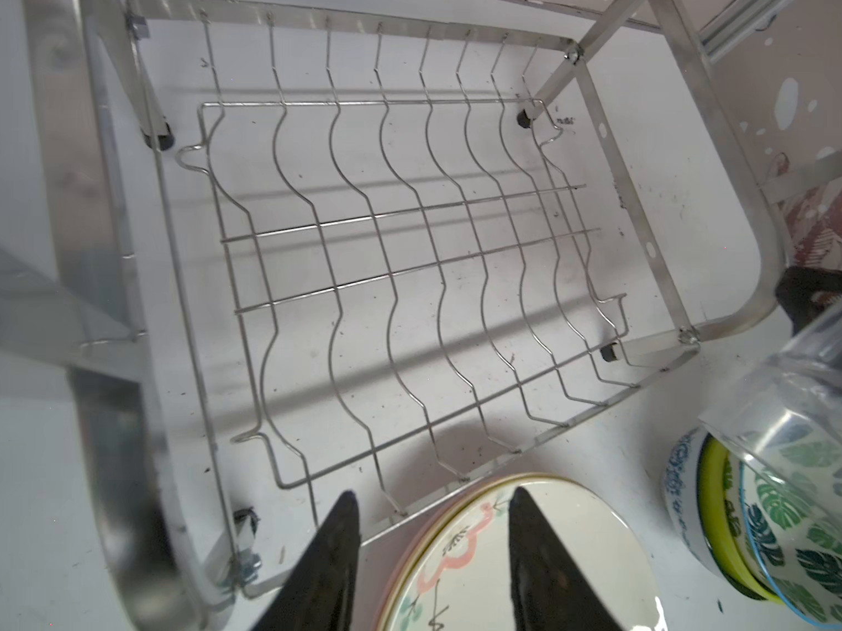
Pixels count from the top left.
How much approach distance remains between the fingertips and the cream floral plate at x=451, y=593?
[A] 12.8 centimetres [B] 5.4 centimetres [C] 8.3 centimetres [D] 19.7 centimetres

[B] 5.4 centimetres

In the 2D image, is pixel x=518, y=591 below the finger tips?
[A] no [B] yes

[B] yes

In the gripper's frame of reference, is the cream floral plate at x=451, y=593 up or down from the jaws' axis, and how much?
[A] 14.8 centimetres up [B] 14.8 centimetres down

[B] 14.8 centimetres down

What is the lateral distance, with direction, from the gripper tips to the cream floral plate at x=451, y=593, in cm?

1.2 centimetres right.

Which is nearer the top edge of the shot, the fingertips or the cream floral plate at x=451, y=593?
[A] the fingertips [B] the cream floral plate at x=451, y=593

[A] the fingertips

